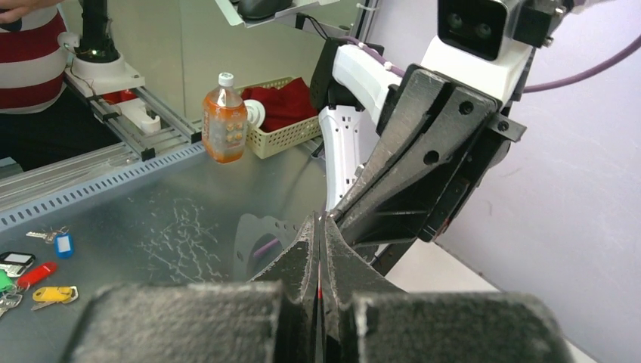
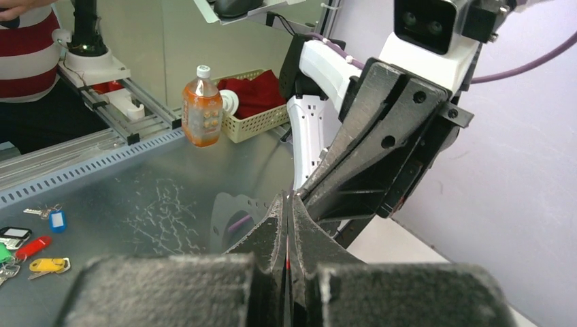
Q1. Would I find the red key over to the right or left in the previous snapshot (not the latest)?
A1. left

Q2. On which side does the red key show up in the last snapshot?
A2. left

